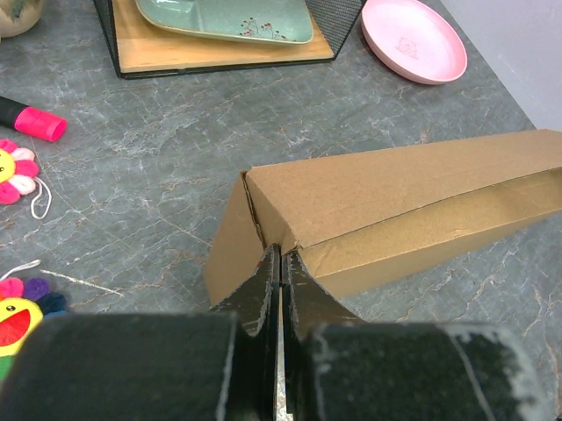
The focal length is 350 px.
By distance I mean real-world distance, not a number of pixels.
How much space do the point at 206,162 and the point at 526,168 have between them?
28.4 cm

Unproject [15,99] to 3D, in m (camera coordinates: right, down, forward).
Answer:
(-0.264, -0.110, 0.332)

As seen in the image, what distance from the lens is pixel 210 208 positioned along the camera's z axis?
0.35 metres

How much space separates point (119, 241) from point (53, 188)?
78 millimetres

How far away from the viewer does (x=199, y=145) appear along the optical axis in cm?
37.6

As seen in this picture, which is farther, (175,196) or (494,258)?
(494,258)

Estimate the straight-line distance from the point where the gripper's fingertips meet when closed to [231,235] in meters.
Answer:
0.05

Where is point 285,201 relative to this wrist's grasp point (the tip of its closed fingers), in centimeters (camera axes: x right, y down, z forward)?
(0.2, -2.3, 0.0)

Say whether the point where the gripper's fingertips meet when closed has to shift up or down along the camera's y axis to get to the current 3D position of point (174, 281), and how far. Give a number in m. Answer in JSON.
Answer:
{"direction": "down", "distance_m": 0.045}

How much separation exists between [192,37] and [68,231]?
271mm

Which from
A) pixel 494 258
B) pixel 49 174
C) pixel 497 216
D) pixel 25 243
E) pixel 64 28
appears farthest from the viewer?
pixel 494 258

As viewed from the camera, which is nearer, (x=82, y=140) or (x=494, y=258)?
(x=82, y=140)

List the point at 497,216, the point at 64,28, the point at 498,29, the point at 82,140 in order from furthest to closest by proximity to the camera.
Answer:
the point at 498,29
the point at 64,28
the point at 82,140
the point at 497,216

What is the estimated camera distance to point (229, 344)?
36 mm

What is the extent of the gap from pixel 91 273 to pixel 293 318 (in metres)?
0.27

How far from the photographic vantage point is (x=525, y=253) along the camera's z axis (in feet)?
1.53

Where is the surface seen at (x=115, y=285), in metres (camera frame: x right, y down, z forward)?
(-0.146, 0.063, 0.292)

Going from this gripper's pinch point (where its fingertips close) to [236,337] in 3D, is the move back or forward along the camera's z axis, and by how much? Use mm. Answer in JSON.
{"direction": "back", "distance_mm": 110}

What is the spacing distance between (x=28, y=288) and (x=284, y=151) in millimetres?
278

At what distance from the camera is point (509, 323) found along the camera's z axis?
408 mm

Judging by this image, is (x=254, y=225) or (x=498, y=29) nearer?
(x=254, y=225)

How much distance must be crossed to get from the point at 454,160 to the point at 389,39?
1.453ft

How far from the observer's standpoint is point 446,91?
566 mm

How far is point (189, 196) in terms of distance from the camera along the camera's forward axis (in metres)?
0.35

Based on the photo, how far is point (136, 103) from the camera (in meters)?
0.37

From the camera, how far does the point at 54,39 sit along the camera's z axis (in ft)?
1.22

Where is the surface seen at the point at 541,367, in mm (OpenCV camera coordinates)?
(297, 181, 396)
